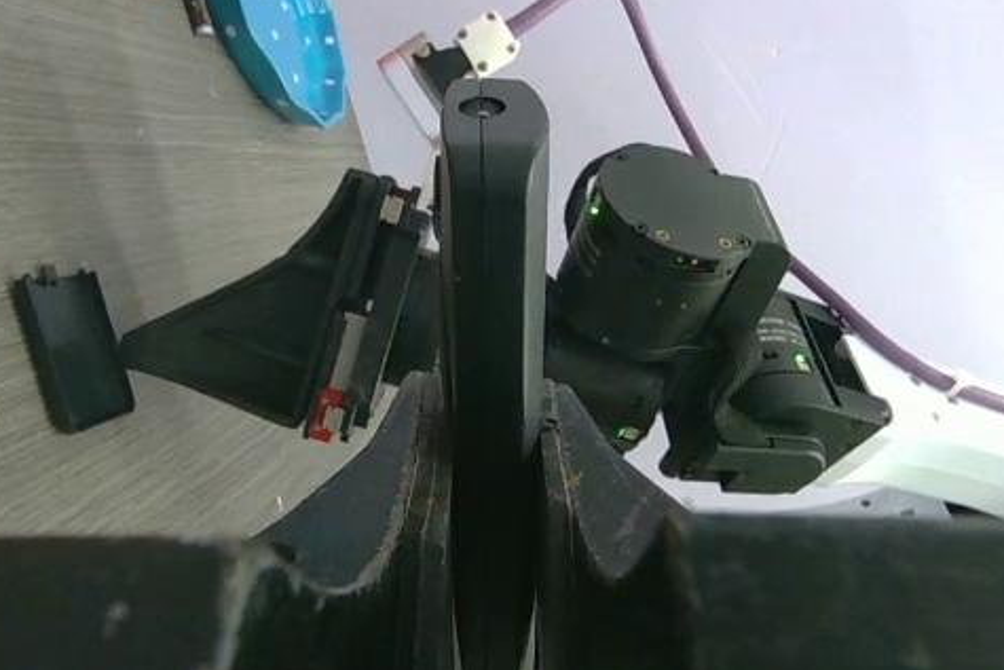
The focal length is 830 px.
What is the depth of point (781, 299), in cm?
35.6
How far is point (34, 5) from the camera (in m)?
0.331
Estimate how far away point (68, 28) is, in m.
0.350
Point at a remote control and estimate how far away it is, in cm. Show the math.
Position in the image: (77, 351)
Opposite edges: (47, 267), (98, 424)
Apparent size = √((98 - 47)² + (424 - 267)²) = 165 px
Actual size ≈ 5.9 cm
Distance = focal length × actual size / apparent size = 830 × 5.9 / 165 = 29.7 cm
